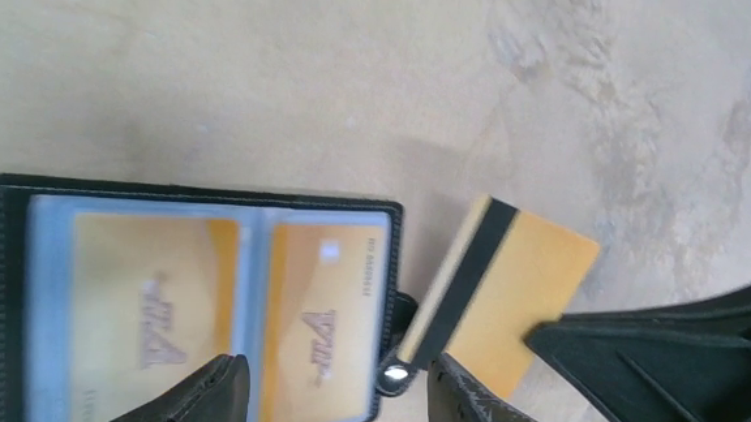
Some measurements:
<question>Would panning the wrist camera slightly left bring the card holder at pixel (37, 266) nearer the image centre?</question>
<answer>Yes.</answer>
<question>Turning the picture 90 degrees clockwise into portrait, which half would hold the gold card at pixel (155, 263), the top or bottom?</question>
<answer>Top.</answer>
